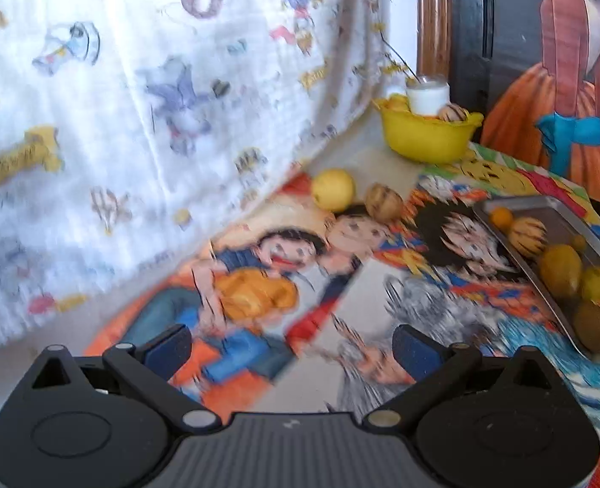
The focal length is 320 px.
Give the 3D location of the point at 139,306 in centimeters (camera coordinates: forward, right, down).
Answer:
(25.9, -14.8, 5.7)

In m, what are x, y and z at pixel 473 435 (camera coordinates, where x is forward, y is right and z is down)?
(0.046, 0.034, 0.037)

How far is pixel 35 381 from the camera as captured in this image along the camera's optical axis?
56 mm

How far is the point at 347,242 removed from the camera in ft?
1.18

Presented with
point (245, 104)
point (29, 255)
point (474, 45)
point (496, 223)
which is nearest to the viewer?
point (29, 255)

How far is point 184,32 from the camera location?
0.18 metres

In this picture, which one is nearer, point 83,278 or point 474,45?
point 83,278

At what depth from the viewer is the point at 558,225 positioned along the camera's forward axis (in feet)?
1.23

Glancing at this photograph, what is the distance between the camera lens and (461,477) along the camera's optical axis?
0.04 metres

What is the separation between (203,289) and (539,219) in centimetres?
48.5

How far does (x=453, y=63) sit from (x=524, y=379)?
94.1 cm

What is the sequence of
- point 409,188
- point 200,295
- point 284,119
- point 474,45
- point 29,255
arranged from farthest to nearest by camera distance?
point 474,45
point 409,188
point 284,119
point 200,295
point 29,255

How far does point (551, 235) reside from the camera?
35.7cm

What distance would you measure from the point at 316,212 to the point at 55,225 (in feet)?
1.02

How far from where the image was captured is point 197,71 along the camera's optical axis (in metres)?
0.20

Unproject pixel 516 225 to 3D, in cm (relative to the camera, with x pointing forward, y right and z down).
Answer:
(32.3, 26.7, -2.5)

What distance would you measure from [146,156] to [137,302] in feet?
0.46

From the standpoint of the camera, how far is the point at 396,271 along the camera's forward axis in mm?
306

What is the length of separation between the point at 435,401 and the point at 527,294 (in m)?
0.30

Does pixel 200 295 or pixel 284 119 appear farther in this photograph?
pixel 284 119

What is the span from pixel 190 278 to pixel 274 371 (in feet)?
0.44

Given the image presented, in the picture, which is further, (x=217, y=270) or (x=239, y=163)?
(x=217, y=270)

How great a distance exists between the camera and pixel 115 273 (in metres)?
0.21
